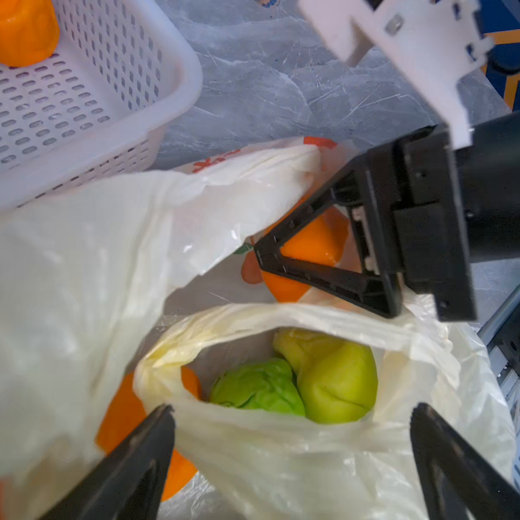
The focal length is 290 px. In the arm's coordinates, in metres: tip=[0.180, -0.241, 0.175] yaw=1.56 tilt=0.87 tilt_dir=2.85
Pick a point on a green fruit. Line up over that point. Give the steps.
Green fruit: at (256, 387)
Where the gripper would land: (236, 396)
Offset right in the picture ≈ 0.014 m
Offset up in the picture ≈ 0.005 m
Picture right, in the arm's axes = (cos(yaw), sin(yaw)) = (cos(1.56), sin(1.56)) = (0.011, 1.000)
Picture up, in the arm's axes = (-sin(yaw), cos(yaw)) = (-1.000, 0.011)
Move = offset right × picture right + offset up × picture up = 0.014 × (0.011, 1.000) + 0.005 × (-1.000, 0.011) = (-0.005, 0.014) m
Target = tip + move = (0.180, -0.241) + (-0.005, 0.014) = (0.175, -0.227) m
Length of the move = √((-0.005)² + 0.014²) = 0.015 m
Lined up to begin with (within 0.02 m)? 0.015 < 0.02, so yes
